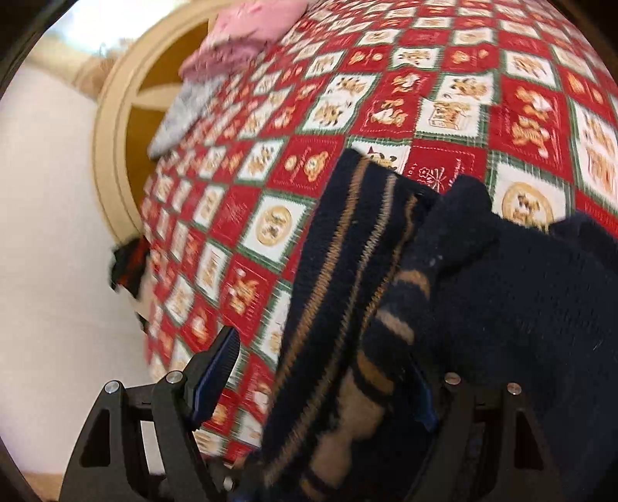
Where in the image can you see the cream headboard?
[112,135]

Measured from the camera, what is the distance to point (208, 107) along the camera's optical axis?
28.13 inches

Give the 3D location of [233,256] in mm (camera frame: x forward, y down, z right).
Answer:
(321, -13, -110)

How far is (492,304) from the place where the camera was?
11.7cm

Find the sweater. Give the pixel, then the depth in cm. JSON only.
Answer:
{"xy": [482, 309], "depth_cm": 12.0}

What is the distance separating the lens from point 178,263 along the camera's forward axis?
45.3cm

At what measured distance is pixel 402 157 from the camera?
21.8cm

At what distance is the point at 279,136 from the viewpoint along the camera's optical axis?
34.2 centimetres

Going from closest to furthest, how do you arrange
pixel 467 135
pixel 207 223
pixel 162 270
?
1. pixel 467 135
2. pixel 207 223
3. pixel 162 270

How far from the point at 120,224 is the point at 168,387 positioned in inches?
49.51

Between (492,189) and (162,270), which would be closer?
(492,189)

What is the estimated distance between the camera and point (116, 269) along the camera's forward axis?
823 millimetres

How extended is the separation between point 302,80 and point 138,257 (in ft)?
3.014

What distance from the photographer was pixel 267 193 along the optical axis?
313mm

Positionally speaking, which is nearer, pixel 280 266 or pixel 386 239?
pixel 386 239

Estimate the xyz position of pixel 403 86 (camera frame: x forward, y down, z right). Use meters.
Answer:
(0.239, -0.246, 0.126)

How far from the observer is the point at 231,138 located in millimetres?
453

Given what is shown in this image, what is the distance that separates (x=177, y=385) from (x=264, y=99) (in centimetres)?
56.8

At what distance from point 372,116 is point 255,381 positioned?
0.362 meters
